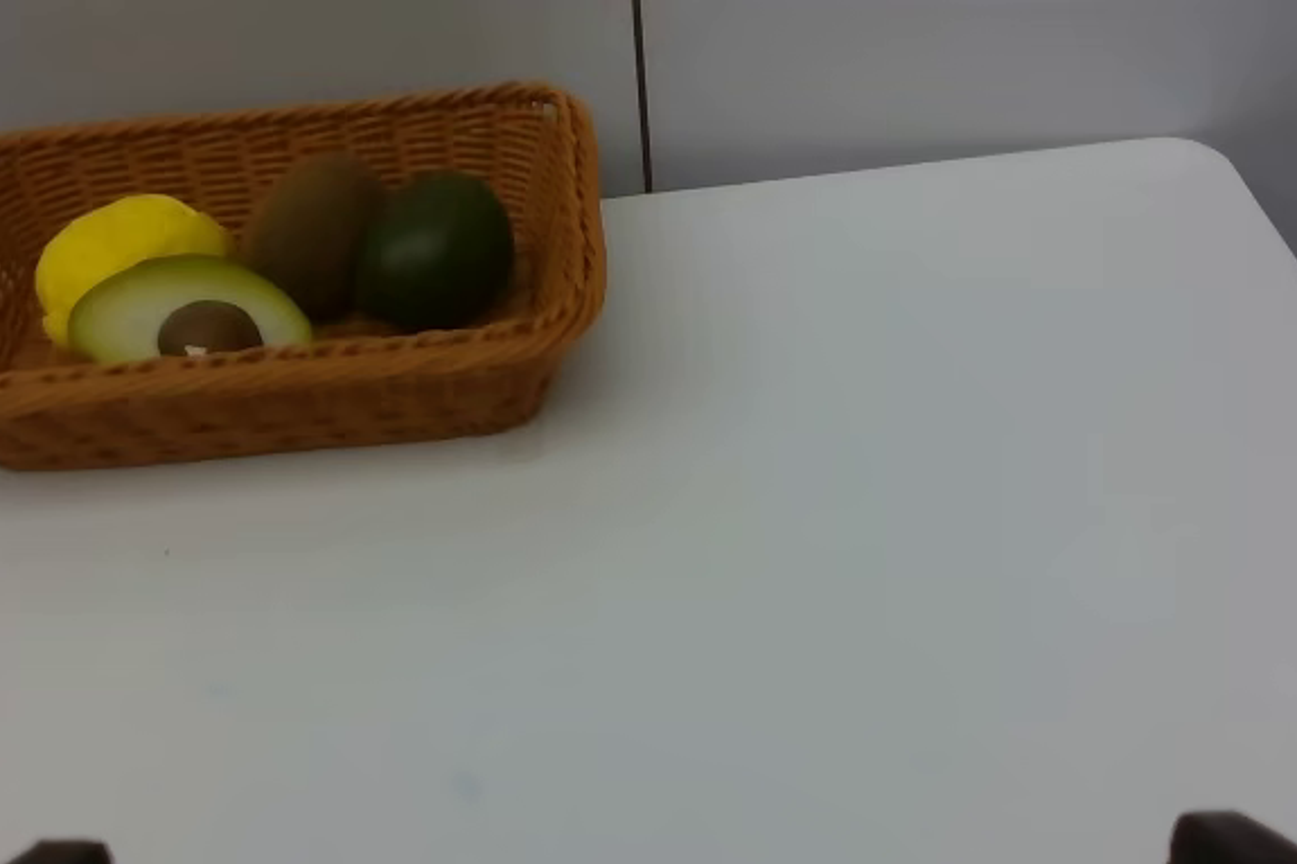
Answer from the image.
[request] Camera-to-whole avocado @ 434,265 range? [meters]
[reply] Somewhere near 0.565 meters.
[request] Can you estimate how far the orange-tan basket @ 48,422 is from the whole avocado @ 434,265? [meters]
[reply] They're about 0.161 meters apart.
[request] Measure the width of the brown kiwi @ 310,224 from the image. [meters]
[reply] 0.046 meters or so.
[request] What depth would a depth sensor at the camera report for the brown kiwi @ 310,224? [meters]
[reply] 0.572 meters from the camera.
